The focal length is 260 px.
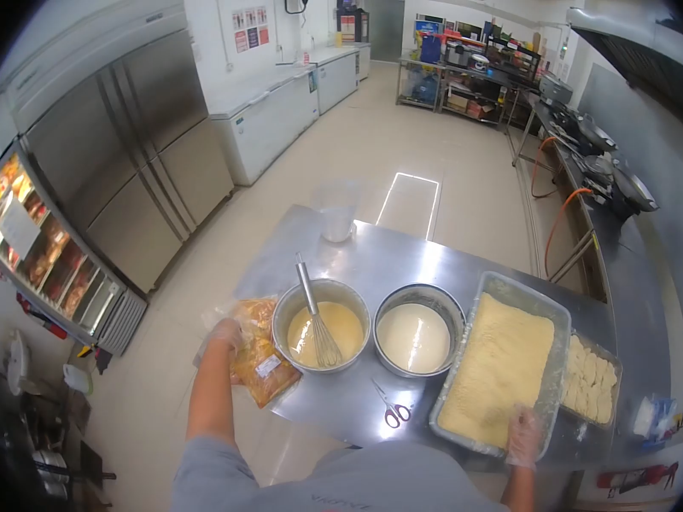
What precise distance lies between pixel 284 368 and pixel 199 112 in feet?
6.16

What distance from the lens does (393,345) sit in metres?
0.68

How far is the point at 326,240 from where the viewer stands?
3.126 feet

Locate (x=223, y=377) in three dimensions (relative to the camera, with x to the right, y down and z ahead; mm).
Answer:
(-220, 222, 412)

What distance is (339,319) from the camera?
729mm

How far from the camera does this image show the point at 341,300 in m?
0.67

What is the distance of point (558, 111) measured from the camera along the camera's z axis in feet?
6.64

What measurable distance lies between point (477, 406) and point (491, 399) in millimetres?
48

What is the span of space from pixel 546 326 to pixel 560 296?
0.25 metres

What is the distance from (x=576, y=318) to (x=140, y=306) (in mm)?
2825

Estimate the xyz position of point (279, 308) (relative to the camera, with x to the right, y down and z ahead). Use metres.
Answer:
(-0.157, 0.132, 0.641)

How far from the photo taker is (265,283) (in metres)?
0.83

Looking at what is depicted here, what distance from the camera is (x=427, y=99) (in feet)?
11.97

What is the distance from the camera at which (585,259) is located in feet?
5.81

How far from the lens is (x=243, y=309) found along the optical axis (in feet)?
2.35

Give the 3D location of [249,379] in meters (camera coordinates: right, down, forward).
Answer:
(-0.238, 0.313, 0.589)
